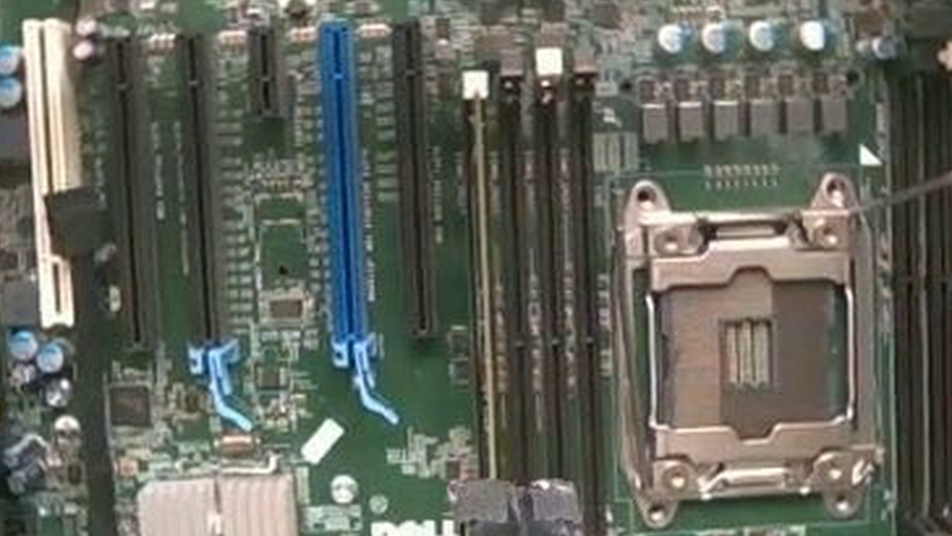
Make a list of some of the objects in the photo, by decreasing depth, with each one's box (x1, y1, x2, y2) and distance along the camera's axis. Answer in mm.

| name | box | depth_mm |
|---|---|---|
| black memory slot | [889, 78, 931, 536] | 311 |
| black memory slot | [534, 76, 578, 481] | 308 |
| black memory slot | [463, 97, 513, 478] | 308 |
| black memory slot | [497, 73, 536, 484] | 303 |
| blue expansion slot | [319, 21, 400, 426] | 300 |
| black expansion slot | [246, 26, 288, 120] | 300 |
| black expansion slot | [107, 39, 162, 350] | 299 |
| black memory slot | [392, 21, 439, 340] | 299 |
| black memory slot | [175, 34, 225, 345] | 299 |
| white expansion slot | [24, 18, 81, 327] | 292 |

